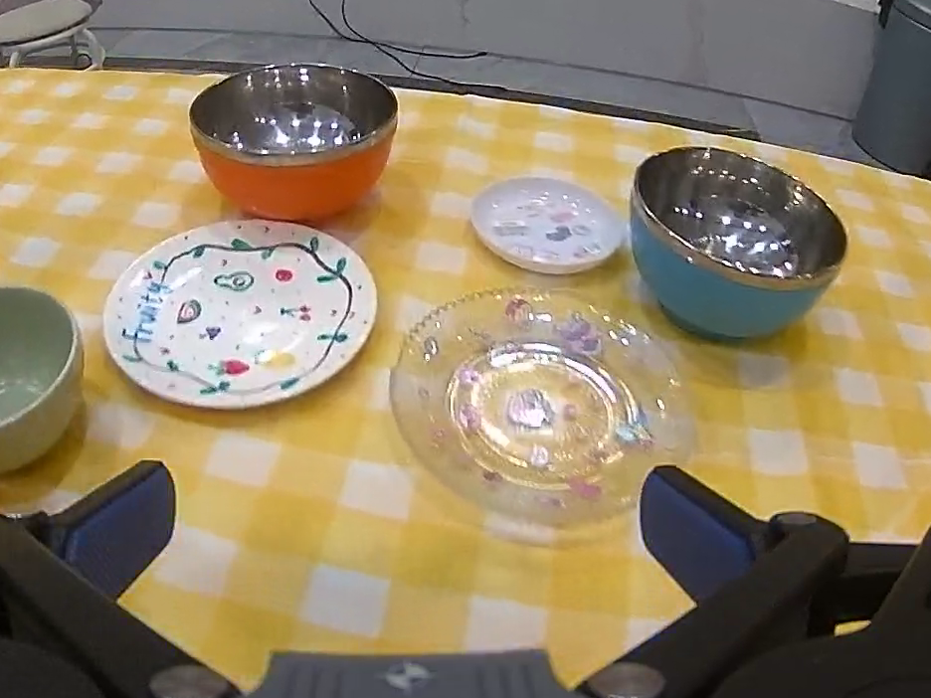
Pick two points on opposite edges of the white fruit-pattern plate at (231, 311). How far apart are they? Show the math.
Real span ≈ 14.5 cm
Edge pixels: (103, 314), (375, 314)
Apparent span = 375 − 103 = 272 px
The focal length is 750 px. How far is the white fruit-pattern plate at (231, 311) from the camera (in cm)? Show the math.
Distance from the camera = focal length × real span ÷ apparent span = 750 × 14.5 ÷ 272 = 40.0 cm
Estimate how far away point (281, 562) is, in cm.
28.2
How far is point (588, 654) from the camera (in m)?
0.256
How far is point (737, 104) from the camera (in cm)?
159.3
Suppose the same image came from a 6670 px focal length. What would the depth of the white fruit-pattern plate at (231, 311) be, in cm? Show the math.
Distance from the camera = focal length × real span ÷ apparent span = 6670 × 14.5 ÷ 272 = 355.6 cm
